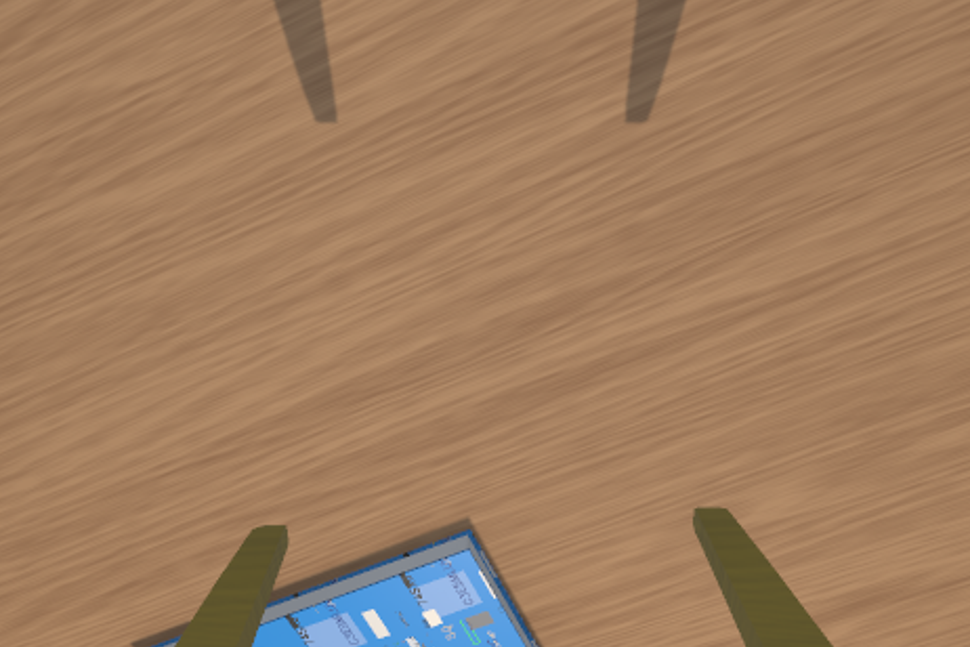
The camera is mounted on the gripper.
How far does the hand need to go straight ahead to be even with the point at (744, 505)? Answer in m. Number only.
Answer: 0.111
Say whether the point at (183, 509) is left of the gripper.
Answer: Yes
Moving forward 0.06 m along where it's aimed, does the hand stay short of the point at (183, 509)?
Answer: Yes
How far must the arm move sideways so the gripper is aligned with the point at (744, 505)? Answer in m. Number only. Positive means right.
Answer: 0.107
